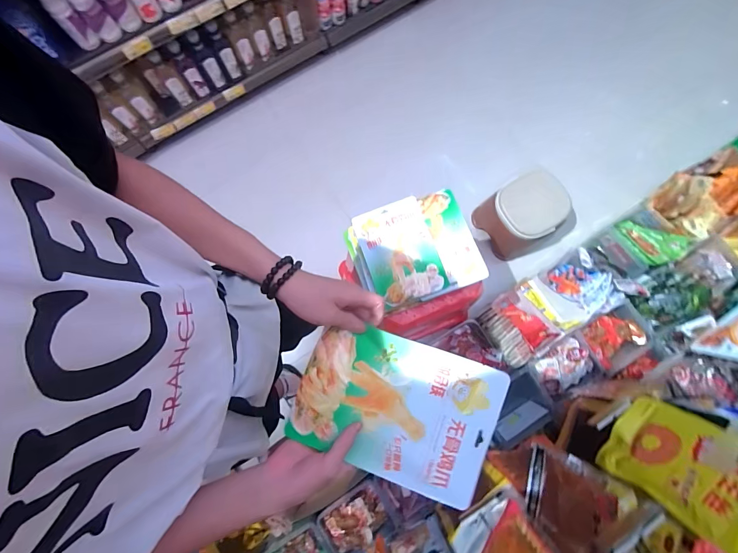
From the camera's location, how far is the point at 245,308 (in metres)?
0.519

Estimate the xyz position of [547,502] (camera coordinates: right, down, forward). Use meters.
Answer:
(0.325, 0.412, 0.652)

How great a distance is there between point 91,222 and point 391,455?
1.241 ft

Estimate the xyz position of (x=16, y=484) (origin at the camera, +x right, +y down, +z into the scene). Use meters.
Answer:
(-0.186, 0.110, 0.189)

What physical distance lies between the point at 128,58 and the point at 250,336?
4.125ft

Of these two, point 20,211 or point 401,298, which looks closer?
point 20,211

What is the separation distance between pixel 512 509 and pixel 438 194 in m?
0.678

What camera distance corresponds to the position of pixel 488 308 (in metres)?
1.201

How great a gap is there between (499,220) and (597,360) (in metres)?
0.593

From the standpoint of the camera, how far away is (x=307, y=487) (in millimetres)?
395

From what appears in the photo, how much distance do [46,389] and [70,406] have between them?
2.3 cm

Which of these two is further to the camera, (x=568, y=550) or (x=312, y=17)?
(x=312, y=17)

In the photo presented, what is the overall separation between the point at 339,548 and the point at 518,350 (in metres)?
0.806

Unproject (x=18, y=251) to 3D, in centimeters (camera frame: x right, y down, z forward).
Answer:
(-17.6, -1.3, 18.0)

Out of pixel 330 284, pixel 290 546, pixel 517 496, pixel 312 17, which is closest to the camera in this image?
pixel 330 284

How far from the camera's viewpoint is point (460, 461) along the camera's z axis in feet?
1.400

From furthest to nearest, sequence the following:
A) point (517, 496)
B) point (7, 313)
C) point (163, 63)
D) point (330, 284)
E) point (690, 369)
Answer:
point (163, 63), point (690, 369), point (517, 496), point (330, 284), point (7, 313)

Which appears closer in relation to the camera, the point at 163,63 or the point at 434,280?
the point at 434,280

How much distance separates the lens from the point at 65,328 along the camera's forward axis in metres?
0.206

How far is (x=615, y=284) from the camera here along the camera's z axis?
115.8 centimetres

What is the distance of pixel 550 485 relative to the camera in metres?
0.663

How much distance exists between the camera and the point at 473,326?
120.6 cm

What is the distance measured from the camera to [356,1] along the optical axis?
153.9 cm
